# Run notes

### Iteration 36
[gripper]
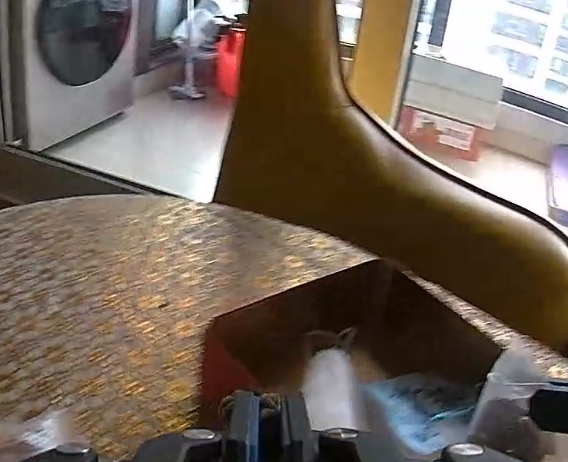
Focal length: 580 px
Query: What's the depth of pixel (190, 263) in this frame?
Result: Around 0.530 m

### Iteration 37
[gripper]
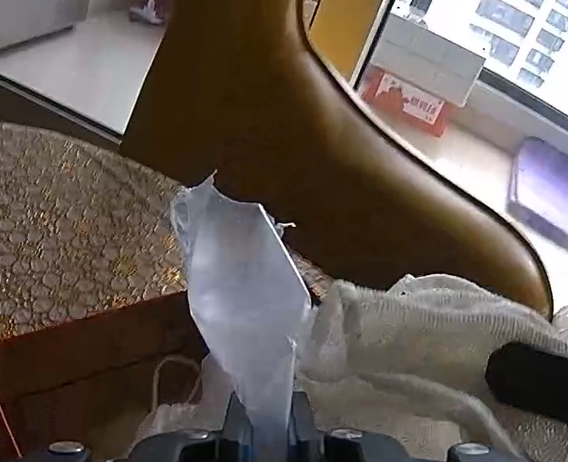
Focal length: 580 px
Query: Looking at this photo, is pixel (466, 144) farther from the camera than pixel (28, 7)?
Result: Yes
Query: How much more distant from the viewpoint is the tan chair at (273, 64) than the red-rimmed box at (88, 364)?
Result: Around 0.402 m
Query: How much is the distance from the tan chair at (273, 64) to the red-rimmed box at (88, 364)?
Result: Around 0.487 m
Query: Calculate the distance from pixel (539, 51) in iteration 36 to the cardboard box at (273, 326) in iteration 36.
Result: Around 2.283 m

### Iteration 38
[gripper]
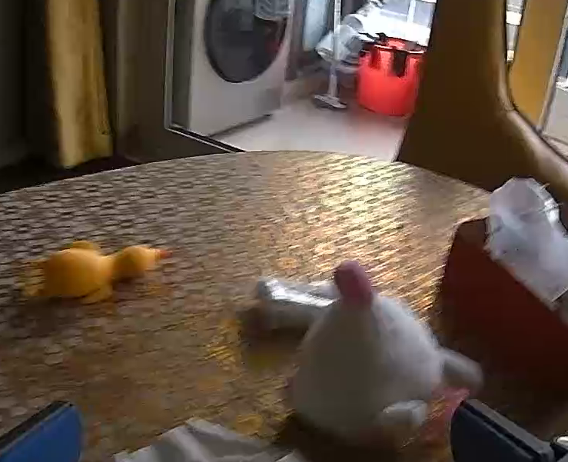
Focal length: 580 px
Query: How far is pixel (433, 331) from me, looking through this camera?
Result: Around 0.467 m
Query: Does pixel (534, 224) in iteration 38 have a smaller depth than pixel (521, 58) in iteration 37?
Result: Yes

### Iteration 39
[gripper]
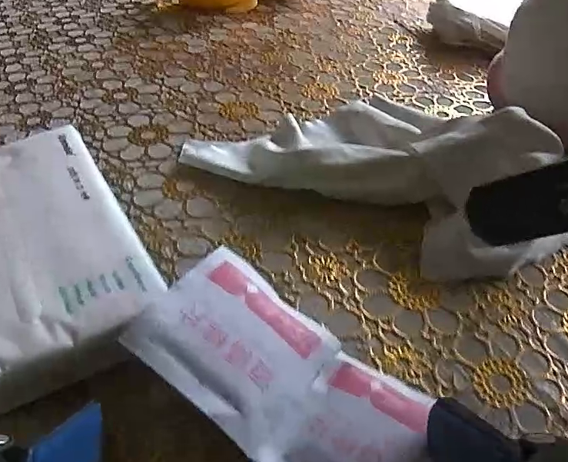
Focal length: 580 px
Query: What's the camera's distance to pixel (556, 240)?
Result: Around 0.213 m
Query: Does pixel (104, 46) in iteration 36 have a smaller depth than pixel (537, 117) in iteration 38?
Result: No
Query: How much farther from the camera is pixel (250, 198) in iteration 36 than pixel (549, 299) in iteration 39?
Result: 0.715 m

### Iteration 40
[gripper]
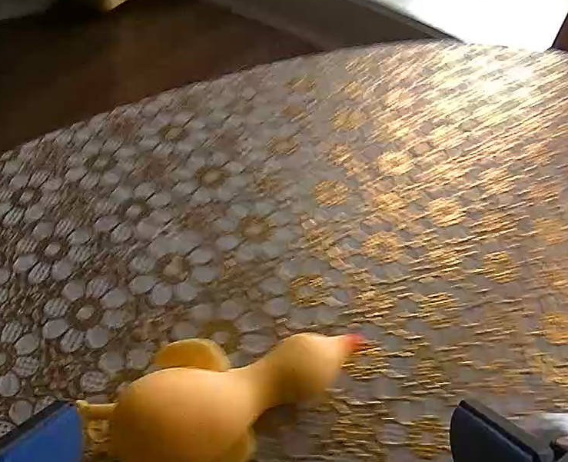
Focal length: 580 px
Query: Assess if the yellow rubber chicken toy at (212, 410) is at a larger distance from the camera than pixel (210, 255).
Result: No
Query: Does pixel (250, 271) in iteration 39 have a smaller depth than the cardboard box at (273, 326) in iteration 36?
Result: Yes
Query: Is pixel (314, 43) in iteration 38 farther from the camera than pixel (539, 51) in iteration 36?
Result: Yes

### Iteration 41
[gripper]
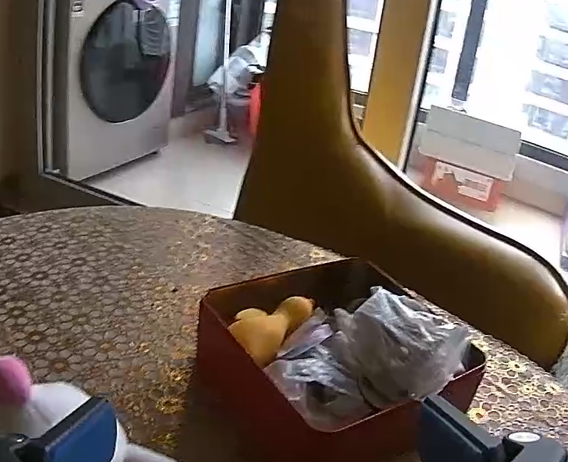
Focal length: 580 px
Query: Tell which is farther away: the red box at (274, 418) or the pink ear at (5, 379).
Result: The red box
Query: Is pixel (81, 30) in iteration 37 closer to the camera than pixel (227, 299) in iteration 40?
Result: No
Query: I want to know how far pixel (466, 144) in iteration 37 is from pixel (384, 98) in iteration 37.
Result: Around 0.367 m
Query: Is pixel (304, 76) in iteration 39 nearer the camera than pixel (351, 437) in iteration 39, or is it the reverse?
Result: Pixel (351, 437) in iteration 39
